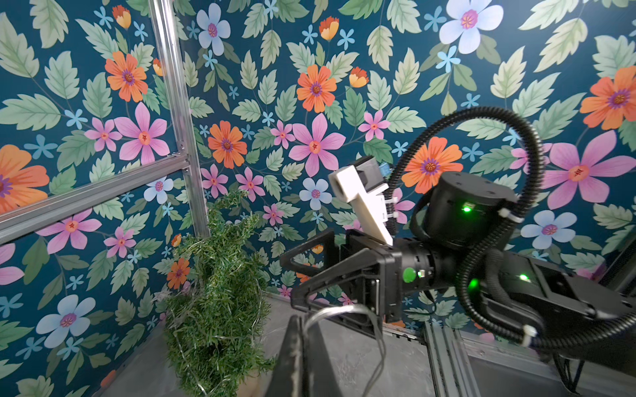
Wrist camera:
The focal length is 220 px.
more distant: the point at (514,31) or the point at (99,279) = The point at (99,279).
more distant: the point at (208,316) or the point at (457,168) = The point at (457,168).
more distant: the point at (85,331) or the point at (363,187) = The point at (85,331).
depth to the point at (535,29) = 36.1cm.
